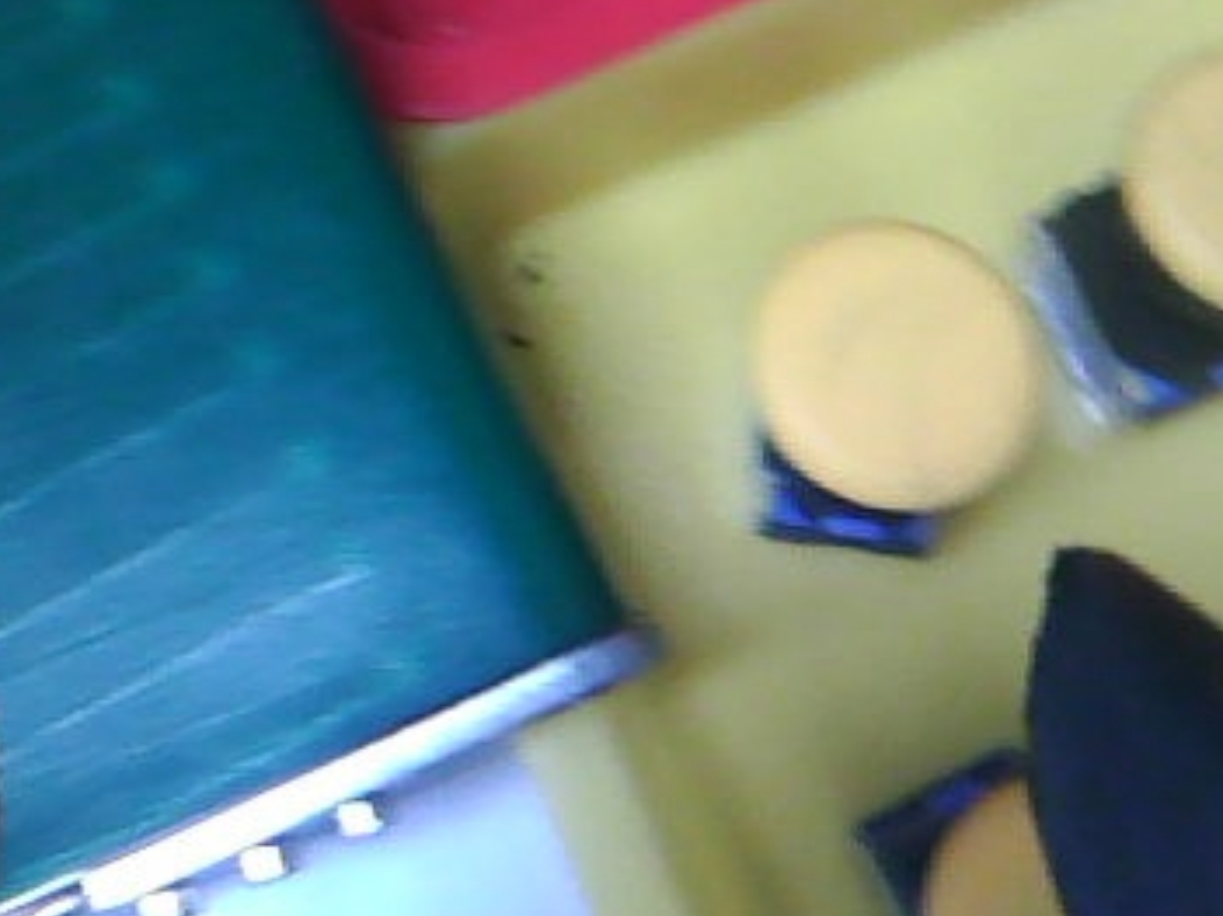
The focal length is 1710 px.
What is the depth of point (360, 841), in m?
0.286
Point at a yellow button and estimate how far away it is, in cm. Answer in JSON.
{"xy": [900, 356], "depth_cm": 22.5}
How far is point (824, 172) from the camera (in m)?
0.311
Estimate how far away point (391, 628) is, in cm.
22.8
